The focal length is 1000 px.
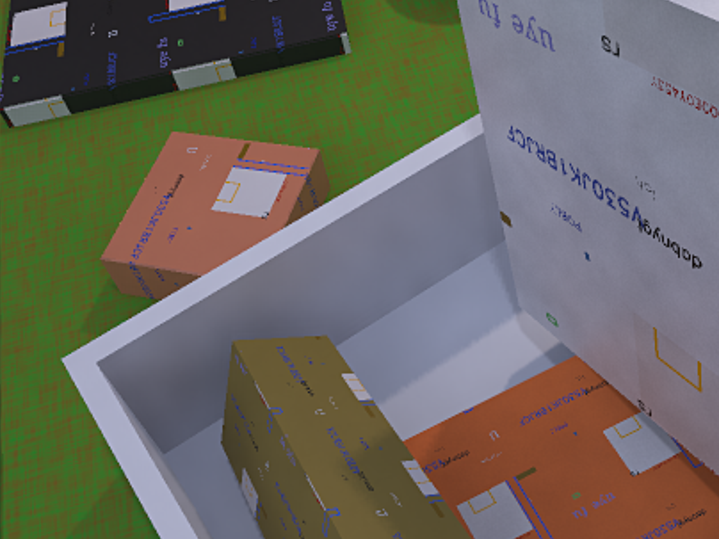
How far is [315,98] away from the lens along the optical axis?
0.54 metres

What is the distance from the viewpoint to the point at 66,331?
47.0cm

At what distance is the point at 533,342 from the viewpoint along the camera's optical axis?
0.42 m

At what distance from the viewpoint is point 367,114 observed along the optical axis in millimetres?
524

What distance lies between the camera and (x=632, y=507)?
0.34 m

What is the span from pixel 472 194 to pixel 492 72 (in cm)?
10.3

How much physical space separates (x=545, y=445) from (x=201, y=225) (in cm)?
19.1

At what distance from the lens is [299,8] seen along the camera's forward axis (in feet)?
1.85

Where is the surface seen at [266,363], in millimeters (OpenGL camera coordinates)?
(-34, -34, -365)

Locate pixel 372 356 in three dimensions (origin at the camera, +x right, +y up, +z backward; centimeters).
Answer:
(0.6, -3.7, -42.8)

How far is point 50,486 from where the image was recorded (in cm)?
42.1

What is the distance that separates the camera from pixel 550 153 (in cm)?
31.3

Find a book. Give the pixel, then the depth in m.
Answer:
[171, 13], 0.582 m
